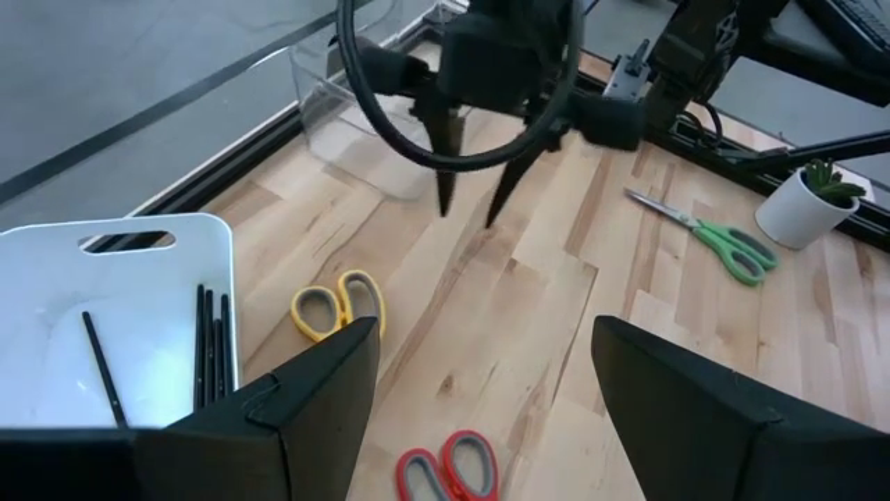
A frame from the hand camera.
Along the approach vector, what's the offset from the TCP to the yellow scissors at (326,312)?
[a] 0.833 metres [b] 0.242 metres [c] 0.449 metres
b
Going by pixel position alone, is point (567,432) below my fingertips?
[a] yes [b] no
a
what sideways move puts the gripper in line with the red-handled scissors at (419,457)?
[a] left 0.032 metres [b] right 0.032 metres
a
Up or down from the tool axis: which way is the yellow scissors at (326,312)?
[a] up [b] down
b
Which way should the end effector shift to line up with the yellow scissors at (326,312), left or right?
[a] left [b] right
a
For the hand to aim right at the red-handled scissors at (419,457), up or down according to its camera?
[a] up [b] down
b
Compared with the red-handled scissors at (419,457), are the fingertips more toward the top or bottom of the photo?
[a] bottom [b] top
b
